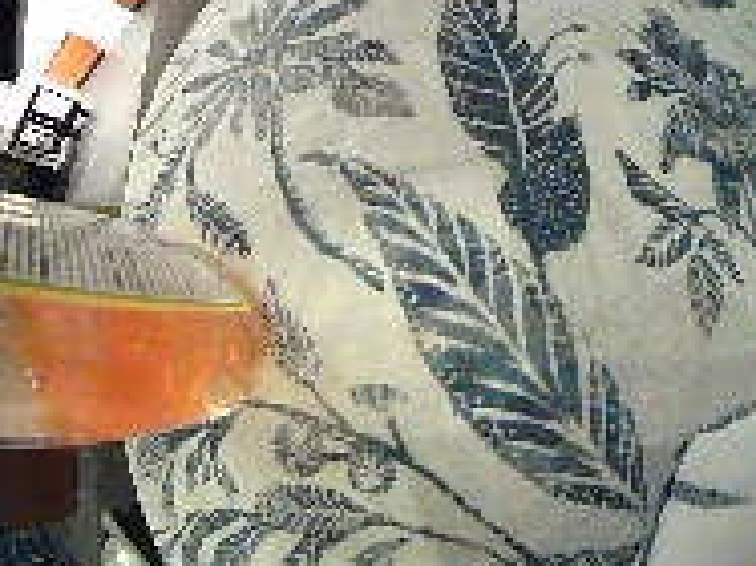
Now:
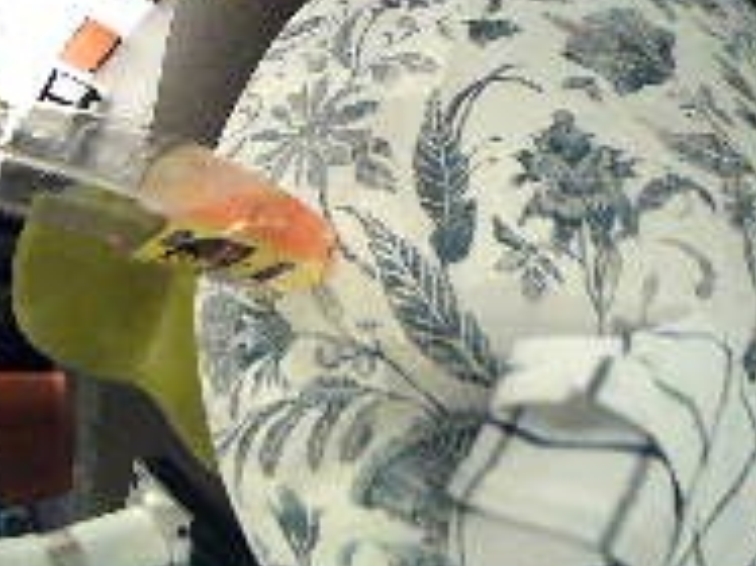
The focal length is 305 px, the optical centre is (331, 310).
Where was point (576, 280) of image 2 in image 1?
[755, 281]
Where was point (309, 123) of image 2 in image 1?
[257, 47]
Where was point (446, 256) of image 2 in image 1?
[539, 235]
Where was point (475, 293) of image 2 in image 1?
[608, 313]
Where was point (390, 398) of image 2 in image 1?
[423, 535]
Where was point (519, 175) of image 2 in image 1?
[637, 84]
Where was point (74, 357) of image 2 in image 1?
hidden
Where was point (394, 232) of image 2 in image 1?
[419, 191]
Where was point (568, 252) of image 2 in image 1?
[739, 227]
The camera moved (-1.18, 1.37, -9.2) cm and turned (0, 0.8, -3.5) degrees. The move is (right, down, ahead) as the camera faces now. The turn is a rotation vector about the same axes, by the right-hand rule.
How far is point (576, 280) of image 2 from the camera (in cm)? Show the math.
In image 1: (755, 281)
Lens distortion: too large to triangulate
Depth by eye ≈ 12.2 cm
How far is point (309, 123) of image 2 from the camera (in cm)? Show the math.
In image 1: (257, 47)
Lens distortion: too large to triangulate
Depth by eye ≈ 20.3 cm
